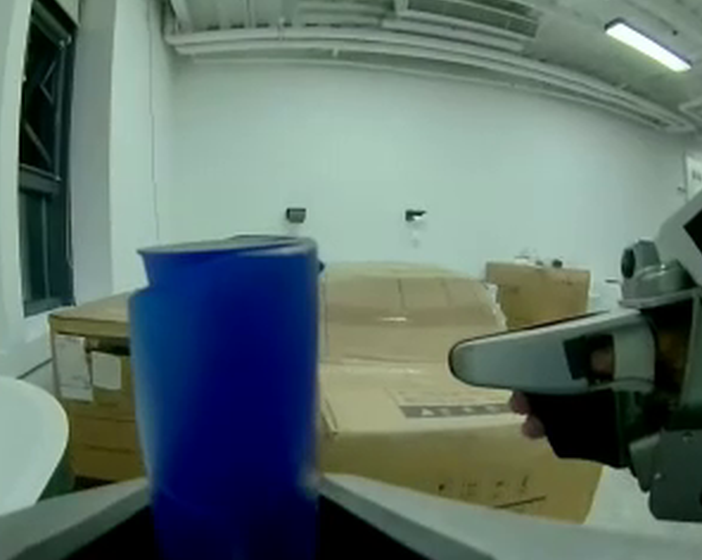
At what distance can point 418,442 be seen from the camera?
0.503 meters

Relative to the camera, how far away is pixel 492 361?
0.206 meters

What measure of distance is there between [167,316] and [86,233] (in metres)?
1.769

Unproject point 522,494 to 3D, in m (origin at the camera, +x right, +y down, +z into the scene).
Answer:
(0.303, 0.341, 0.549)

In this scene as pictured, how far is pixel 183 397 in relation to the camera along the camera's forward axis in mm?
62

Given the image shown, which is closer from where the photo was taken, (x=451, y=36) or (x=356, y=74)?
(x=451, y=36)

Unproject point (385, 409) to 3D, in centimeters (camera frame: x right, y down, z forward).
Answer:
(6.0, 20.3, 56.6)

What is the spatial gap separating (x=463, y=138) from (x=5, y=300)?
11.726ft

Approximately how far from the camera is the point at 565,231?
3694mm

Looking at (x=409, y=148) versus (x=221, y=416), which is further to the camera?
(x=409, y=148)

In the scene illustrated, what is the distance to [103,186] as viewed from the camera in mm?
1377

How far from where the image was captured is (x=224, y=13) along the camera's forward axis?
2510mm

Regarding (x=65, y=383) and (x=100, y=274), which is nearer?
(x=65, y=383)

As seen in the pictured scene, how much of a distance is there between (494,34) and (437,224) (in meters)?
1.681

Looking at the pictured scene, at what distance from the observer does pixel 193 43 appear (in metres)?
2.382

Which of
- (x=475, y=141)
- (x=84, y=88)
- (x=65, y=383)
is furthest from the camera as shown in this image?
(x=475, y=141)

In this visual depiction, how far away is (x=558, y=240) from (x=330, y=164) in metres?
2.424

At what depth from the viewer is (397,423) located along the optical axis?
521 millimetres

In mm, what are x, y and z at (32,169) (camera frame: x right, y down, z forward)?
(-1288, -504, 1079)

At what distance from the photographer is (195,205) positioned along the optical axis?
272.4cm

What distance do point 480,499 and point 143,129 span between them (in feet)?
7.572

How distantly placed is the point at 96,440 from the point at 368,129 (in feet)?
10.032

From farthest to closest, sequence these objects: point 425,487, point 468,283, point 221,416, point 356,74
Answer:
1. point 356,74
2. point 468,283
3. point 425,487
4. point 221,416
